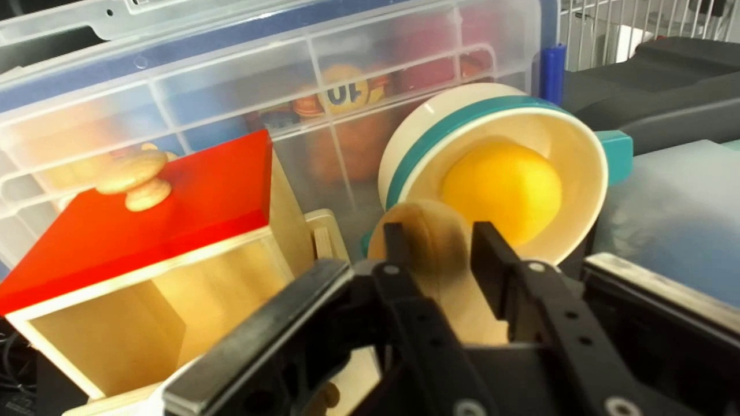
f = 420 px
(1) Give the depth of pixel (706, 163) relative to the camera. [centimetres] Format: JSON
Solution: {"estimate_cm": 34.5}
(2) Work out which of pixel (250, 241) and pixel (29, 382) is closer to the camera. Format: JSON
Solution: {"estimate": "pixel (250, 241)"}
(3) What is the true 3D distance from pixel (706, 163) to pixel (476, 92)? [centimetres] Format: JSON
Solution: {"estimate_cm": 24.3}
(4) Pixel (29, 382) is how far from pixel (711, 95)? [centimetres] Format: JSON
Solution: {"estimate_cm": 71.4}
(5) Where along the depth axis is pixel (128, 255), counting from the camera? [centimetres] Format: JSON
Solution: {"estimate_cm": 17.0}
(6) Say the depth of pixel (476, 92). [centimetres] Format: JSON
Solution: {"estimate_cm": 23.5}
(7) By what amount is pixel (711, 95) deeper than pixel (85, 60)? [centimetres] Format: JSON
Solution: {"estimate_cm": 15.8}
